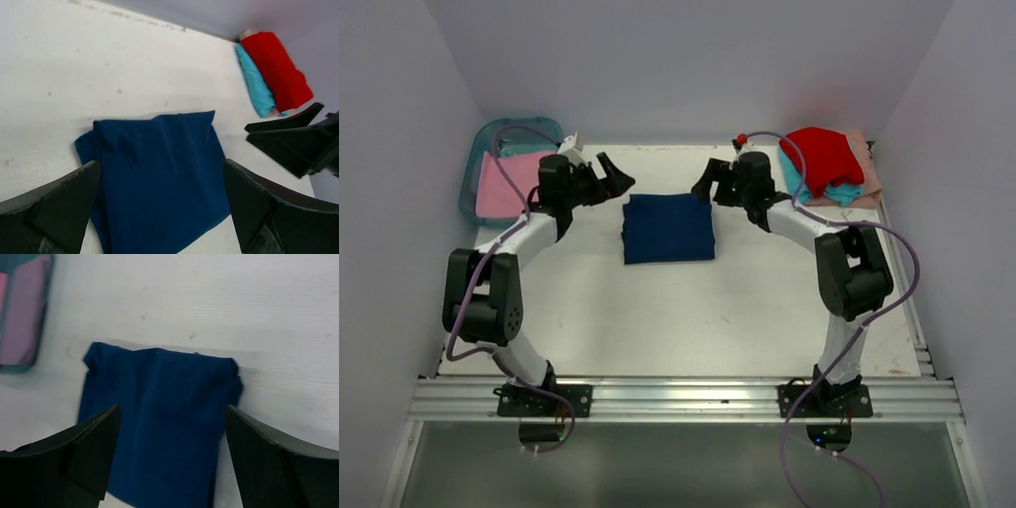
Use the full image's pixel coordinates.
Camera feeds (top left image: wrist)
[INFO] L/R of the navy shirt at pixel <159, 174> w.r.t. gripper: left
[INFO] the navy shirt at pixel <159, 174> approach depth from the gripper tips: 3 in
